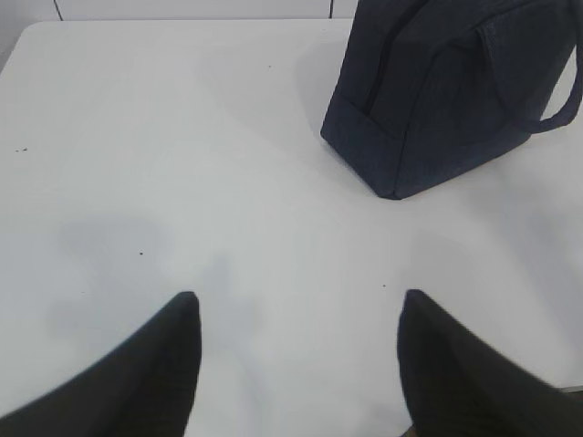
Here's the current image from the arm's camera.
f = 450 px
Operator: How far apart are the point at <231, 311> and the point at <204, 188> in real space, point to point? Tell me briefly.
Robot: The point at <231, 311> and the point at <204, 188> sit about 14.4cm from each other.
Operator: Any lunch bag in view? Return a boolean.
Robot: true
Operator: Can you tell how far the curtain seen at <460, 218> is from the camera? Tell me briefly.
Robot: I don't see a curtain.
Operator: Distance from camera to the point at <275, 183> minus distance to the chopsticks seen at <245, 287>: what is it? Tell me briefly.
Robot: I can't tell, because I don't see any chopsticks.
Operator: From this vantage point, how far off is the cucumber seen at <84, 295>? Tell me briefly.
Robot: There isn't a cucumber in this view.
